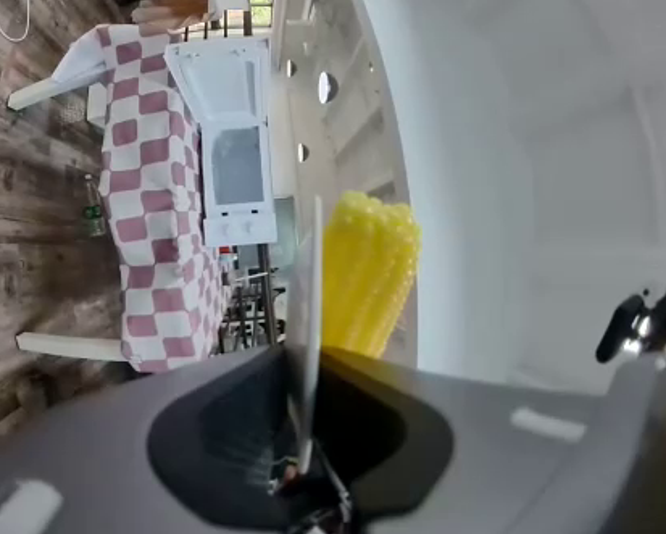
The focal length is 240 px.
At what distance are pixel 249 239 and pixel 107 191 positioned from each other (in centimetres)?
44.8

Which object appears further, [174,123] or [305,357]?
[174,123]

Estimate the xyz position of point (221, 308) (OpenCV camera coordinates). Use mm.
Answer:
(-464, 191, 968)

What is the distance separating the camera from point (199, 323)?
63.5 centimetres

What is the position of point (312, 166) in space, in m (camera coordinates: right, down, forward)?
(-0.456, -2.402, 5.516)

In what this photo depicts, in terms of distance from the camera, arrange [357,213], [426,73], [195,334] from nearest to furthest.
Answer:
1. [357,213]
2. [195,334]
3. [426,73]

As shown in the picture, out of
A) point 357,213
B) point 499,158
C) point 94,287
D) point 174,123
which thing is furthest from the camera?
point 499,158

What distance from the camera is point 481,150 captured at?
2.087 metres

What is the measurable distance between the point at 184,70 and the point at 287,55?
6080 millimetres

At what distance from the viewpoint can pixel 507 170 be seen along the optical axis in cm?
218.3

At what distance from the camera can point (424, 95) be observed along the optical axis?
1.875 meters

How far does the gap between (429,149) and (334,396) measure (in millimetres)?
2270

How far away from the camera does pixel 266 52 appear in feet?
1.317

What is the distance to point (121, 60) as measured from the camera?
1.241 feet

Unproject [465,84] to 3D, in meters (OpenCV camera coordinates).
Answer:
(1.453, -1.780, 1.996)

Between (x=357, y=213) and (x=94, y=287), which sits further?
(x=94, y=287)

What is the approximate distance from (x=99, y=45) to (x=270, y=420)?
0.964 metres

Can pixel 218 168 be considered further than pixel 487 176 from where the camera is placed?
No

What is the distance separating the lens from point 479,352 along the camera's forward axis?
7.546 ft

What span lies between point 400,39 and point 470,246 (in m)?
2.077

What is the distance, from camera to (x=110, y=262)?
42.69 inches

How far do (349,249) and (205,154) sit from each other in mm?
813

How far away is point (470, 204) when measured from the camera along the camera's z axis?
208.9 cm
